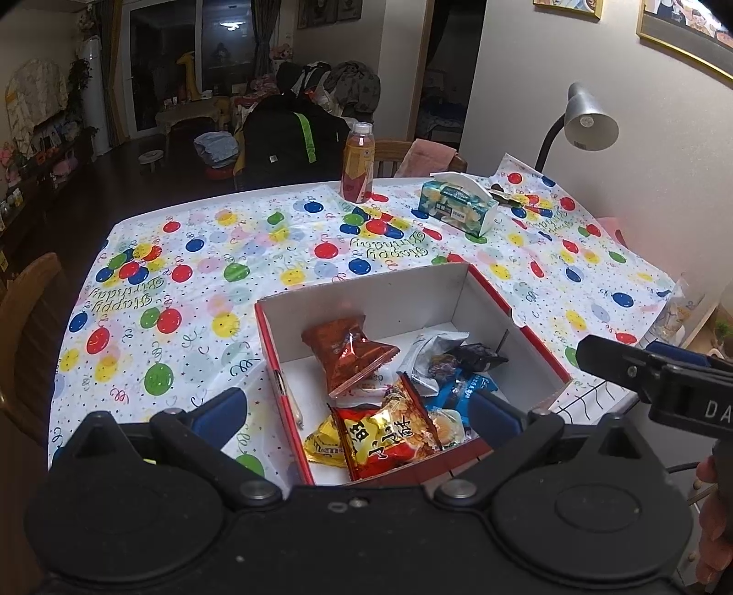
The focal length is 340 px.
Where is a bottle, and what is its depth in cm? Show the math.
Location: (357, 176)
Opposite edges: (343, 161), (374, 163)
Size in the image = √((374 - 343)² + (163 - 161)²) = 31 px
Actual size ≈ 6.6 cm
Depth = focal length × actual size / size in the image = 340 × 6.6 / 31 = 72.4 cm
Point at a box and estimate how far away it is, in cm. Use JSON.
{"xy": [451, 197], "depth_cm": 68.1}
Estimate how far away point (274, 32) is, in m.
3.396
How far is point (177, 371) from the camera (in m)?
0.391
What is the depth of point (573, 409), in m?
0.391
